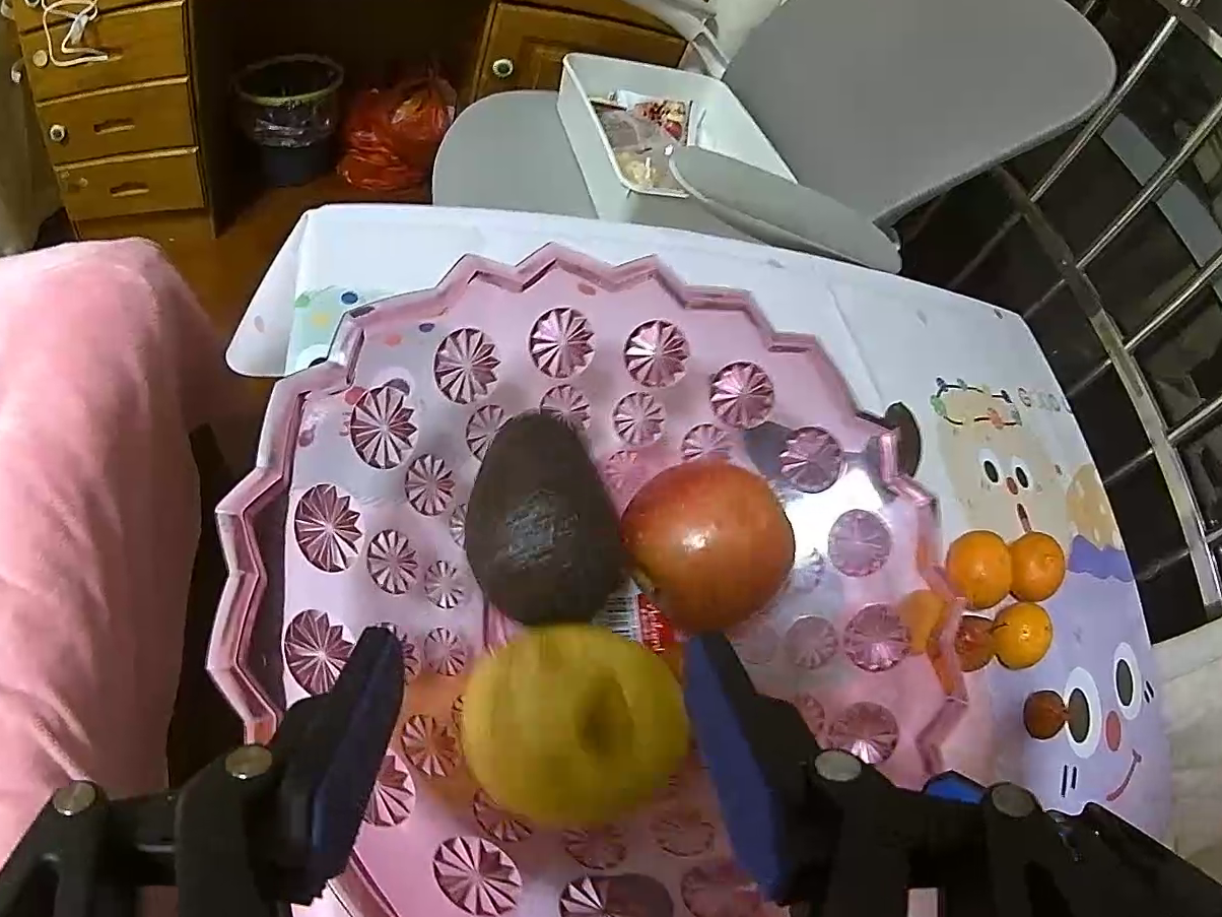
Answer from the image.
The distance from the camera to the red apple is 21.1 cm.
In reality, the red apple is 5.8 cm wide.
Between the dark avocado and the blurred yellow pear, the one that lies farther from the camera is the dark avocado.
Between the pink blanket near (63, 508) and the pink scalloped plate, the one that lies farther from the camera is the pink blanket.
